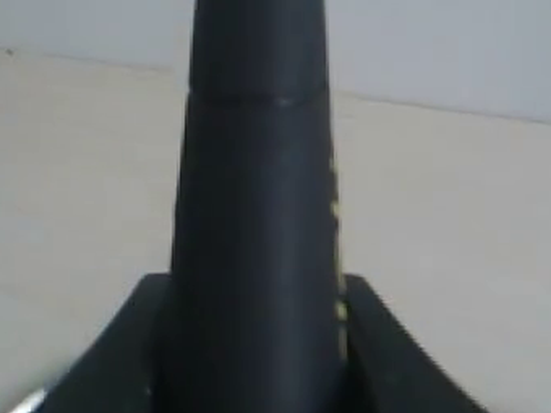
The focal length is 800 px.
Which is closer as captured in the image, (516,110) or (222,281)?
(222,281)

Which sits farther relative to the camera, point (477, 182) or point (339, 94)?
point (339, 94)

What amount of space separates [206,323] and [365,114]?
0.585 metres

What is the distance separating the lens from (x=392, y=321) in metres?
0.103

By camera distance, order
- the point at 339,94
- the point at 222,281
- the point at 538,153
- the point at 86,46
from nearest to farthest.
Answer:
1. the point at 222,281
2. the point at 538,153
3. the point at 339,94
4. the point at 86,46

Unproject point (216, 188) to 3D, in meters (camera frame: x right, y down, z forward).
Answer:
(-0.007, -0.002, 0.091)

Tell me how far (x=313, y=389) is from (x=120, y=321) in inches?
1.11

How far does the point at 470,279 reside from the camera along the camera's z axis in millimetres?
512

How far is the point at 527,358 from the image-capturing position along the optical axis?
46.3cm

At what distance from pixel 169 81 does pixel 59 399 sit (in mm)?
683

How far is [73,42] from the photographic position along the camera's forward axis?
2.633 feet

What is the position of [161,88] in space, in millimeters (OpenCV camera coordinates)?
(-108, -111, 741)

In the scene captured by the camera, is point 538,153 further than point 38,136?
No

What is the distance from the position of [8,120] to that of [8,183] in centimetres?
10.3

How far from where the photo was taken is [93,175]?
656mm

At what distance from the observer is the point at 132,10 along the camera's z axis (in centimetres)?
73.1

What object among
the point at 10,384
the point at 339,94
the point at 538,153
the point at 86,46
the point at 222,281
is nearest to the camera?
the point at 222,281

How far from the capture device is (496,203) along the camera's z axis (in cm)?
55.8

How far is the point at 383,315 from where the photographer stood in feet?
0.342

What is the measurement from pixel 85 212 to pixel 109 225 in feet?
0.095

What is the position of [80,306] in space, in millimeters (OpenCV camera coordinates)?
(-132, 67, 547)

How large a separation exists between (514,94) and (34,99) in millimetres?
443

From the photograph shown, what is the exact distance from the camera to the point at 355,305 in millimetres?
106
